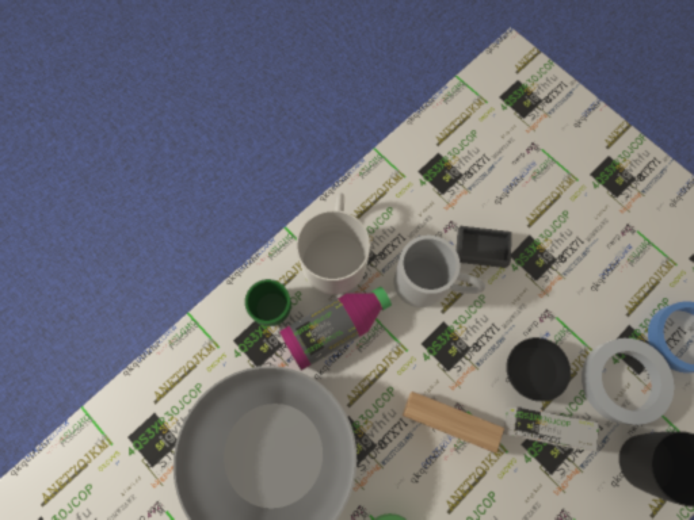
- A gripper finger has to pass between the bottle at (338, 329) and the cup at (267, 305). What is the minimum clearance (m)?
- Roughly 0.009 m.
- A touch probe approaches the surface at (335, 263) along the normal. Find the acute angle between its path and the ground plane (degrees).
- Roughly 90°.
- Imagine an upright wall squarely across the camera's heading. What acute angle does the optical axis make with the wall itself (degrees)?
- Roughly 16°.
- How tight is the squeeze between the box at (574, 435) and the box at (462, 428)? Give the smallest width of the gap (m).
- Roughly 0.007 m.
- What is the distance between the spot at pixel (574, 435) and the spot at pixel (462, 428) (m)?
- Roughly 0.129 m.
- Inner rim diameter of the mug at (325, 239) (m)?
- Roughly 0.089 m.
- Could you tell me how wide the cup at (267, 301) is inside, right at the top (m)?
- Roughly 0.051 m.
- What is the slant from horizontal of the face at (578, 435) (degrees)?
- Roughly 0°.
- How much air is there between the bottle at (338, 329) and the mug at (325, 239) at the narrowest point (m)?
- Roughly 0.007 m.
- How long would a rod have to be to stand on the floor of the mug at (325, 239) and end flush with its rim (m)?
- Roughly 0.082 m.
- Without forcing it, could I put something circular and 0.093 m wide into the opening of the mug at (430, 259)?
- No.
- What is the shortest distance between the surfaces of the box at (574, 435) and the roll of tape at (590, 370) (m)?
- Roughly 0.030 m.
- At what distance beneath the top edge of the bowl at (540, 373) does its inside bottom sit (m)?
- Roughly 0.023 m.
